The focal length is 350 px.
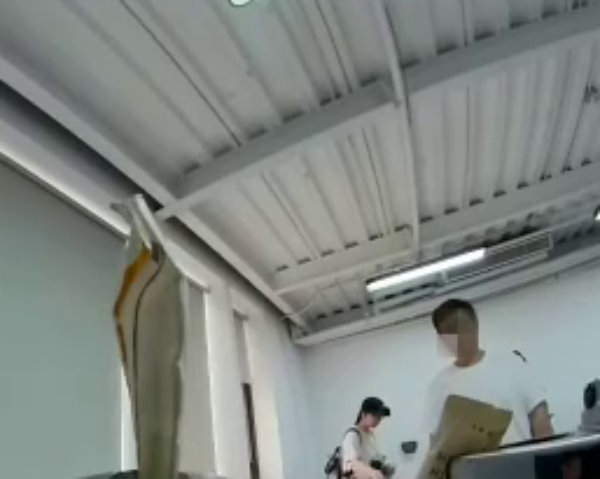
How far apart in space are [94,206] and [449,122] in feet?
8.01

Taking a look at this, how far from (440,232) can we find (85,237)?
3059 mm

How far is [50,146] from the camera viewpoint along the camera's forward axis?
1.50 m

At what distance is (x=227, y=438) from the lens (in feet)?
7.85

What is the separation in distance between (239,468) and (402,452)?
100.02 inches

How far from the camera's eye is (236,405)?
2.54m

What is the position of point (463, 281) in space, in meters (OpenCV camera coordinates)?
(1.954, 0.443, 4.401)

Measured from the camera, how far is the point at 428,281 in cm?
450.4

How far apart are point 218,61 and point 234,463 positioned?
8.693 ft

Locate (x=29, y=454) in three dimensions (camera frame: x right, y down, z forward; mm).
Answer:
(-1010, 858, 936)

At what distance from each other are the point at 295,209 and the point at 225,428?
185.0 centimetres

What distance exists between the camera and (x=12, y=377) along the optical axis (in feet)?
3.31

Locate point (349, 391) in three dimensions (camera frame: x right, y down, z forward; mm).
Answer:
(704, 1869, 4420)

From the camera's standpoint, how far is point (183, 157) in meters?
2.26

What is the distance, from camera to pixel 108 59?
1.55m

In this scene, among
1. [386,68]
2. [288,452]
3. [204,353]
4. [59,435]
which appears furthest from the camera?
[288,452]

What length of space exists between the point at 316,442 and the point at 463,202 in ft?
10.44

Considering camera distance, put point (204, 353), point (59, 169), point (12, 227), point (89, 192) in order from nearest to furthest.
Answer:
point (12, 227) → point (59, 169) → point (89, 192) → point (204, 353)

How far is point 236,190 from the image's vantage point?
266.0cm

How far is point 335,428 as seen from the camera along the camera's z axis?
13.906 feet

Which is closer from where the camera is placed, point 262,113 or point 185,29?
point 185,29

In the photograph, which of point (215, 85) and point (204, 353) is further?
point (204, 353)

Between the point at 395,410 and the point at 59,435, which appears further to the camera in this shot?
the point at 395,410
